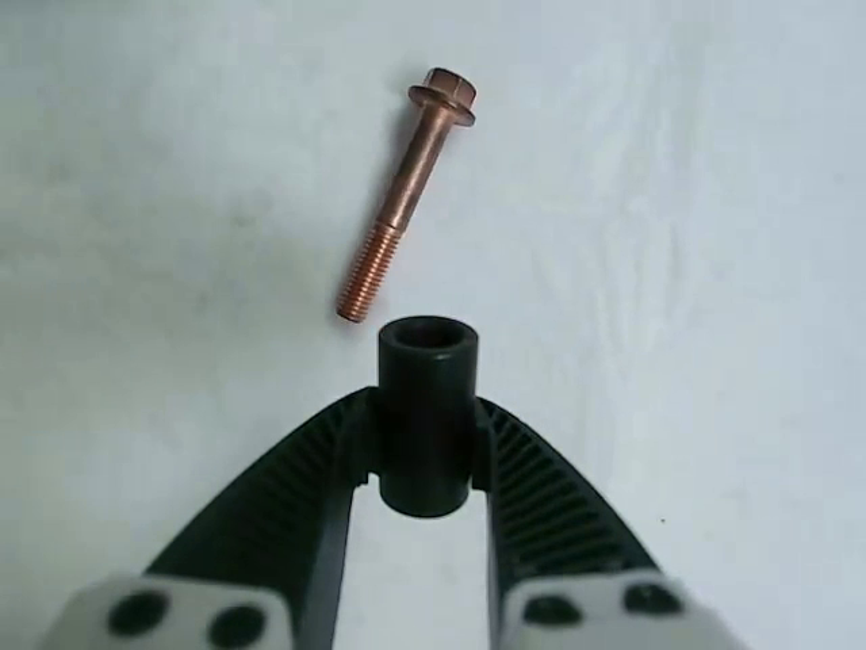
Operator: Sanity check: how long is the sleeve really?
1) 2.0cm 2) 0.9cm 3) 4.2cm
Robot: 3
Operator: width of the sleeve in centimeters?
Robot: 2.0cm.
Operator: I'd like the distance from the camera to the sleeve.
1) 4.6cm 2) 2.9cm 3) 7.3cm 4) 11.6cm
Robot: 4
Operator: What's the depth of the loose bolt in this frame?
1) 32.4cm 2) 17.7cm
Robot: 2
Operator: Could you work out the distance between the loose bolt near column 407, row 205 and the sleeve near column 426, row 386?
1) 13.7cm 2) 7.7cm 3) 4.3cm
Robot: 2
